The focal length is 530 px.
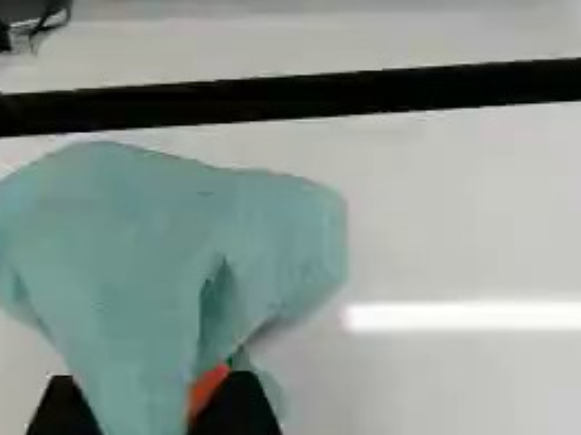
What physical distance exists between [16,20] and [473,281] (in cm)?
28.1

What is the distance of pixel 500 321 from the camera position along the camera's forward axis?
0.871ft

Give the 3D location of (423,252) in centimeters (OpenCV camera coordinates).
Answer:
(6.0, 1.8, 27.7)

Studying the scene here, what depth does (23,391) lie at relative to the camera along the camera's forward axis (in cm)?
20.5

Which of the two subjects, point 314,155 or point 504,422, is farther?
point 314,155

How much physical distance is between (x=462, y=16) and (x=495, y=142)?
8.6 cm

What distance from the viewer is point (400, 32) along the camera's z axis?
343mm

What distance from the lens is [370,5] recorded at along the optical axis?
0.350 meters

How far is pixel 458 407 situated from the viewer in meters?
0.241

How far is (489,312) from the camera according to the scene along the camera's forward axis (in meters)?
0.267

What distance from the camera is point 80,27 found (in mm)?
308

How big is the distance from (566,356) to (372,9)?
0.704 ft

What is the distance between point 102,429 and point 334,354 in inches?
5.67

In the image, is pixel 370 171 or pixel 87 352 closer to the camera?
pixel 87 352

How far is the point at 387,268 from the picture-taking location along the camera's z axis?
269mm

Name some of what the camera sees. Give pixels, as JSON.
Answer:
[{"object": "green towel", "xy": [138, 237]}]

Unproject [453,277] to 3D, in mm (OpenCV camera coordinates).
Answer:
(73, 29, 273)

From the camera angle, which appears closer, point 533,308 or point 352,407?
point 352,407
